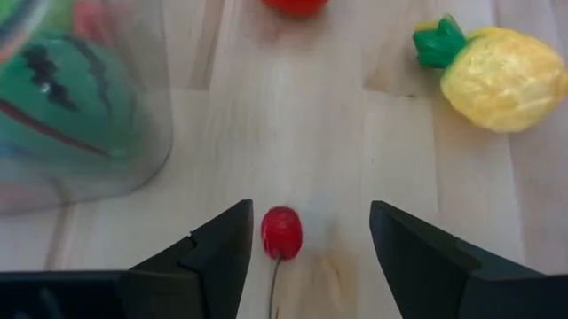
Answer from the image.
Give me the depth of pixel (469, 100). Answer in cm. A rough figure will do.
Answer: About 15 centimeters
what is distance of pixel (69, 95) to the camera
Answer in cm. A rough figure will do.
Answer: About 9 centimeters
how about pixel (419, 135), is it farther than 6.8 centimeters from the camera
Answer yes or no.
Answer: Yes
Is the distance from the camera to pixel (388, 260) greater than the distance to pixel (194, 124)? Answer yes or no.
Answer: No
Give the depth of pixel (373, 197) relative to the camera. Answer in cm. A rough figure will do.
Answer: About 15 centimeters
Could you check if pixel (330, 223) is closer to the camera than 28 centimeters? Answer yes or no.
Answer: Yes
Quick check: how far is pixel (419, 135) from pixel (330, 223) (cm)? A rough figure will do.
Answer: About 7 centimeters
